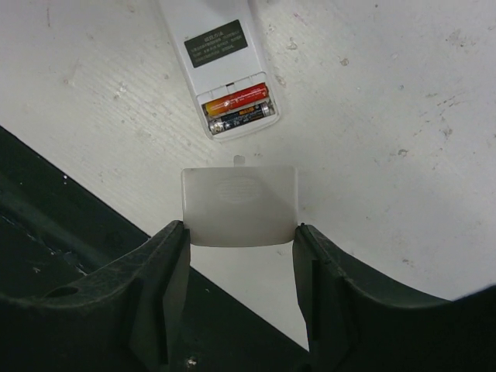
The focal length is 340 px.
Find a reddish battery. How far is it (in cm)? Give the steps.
Pixel: (235, 98)
Edge pixels: (207, 110), (267, 89)
Apparent size = sqrt((267 - 207)^2 + (110 - 89)^2) = 64 px
True size ≈ 4.2 cm
Distance from the camera = focal length * true size / apparent size = 340 * 4.2 / 64 = 22.3 cm
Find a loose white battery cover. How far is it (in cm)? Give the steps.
Pixel: (239, 204)
Edge pixels: (183, 208), (298, 204)
Apparent size = sqrt((298 - 183)^2 + (208 - 204)^2) = 115 px
True size ≈ 4.8 cm
Distance from the camera = focal length * true size / apparent size = 340 * 4.8 / 115 = 14.2 cm
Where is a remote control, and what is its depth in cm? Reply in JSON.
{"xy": [215, 46], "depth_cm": 21.1}
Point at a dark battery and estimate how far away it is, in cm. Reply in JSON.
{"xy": [241, 118], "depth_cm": 22.8}
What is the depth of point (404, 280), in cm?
27.6
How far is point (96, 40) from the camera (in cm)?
22.8
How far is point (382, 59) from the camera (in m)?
0.227
